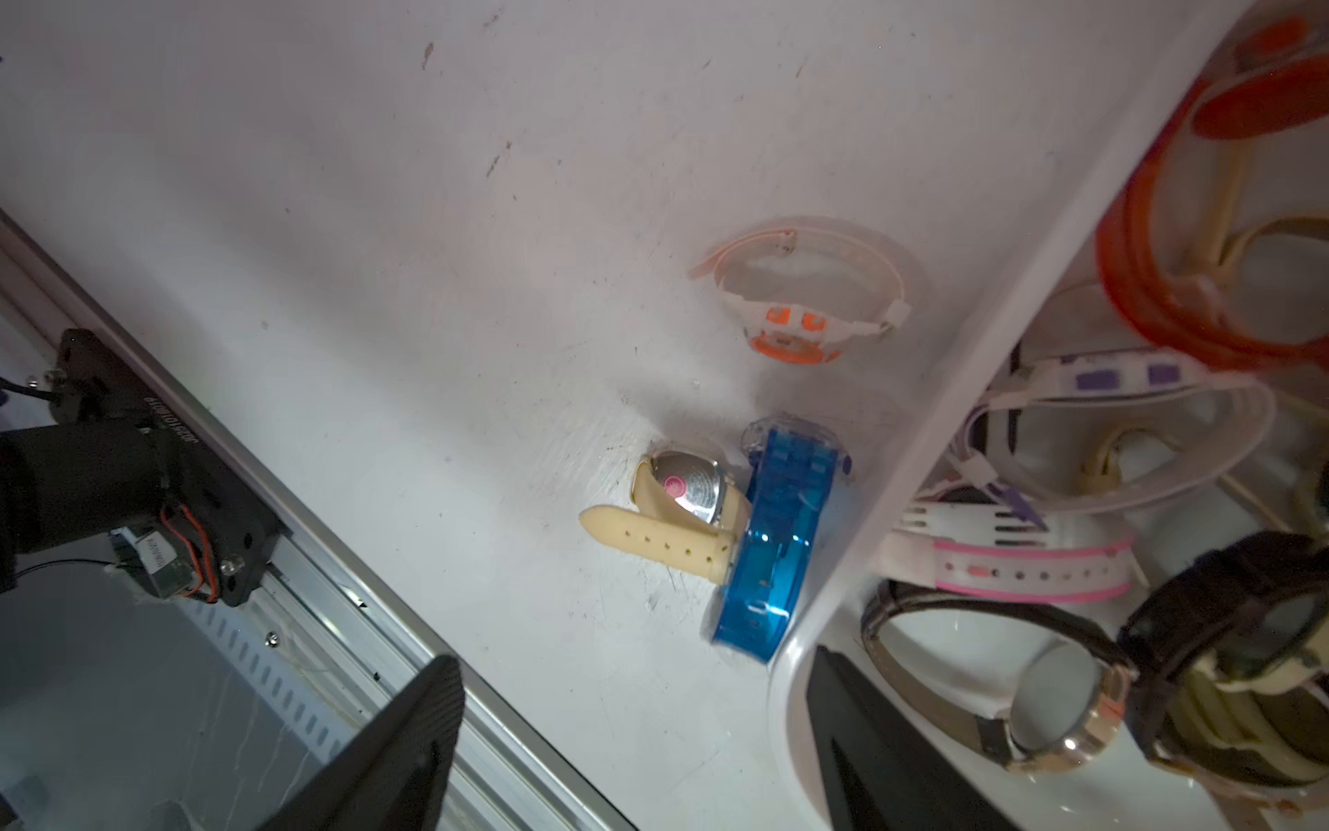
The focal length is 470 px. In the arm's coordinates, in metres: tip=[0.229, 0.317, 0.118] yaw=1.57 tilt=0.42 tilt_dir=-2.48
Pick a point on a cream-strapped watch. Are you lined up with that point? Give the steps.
Cream-strapped watch: at (675, 519)
Where the gripper would land: (694, 560)
Gap right in the picture ≈ -0.006 m
Gap up in the picture ≈ 0.012 m
Picture right, in the arm's axes = (cos(yaw), sin(yaw)) = (cos(1.57), sin(1.57)) = (0.001, 1.000)
Picture up, in the arm's axes = (-sin(yaw), cos(yaw)) = (-1.000, 0.001)
Move = gap right × picture right + gap up × picture up = -0.006 × (0.001, 1.000) + 0.012 × (-1.000, 0.001) = (-0.012, -0.006) m
Goal = tip + move = (0.229, 0.317) + (-0.012, -0.006) = (0.217, 0.311) m
Length of the move = √((-0.012)² + (-0.006)²) = 0.013 m
Lined up (within 0.02 m)? 0.013 < 0.02, so yes
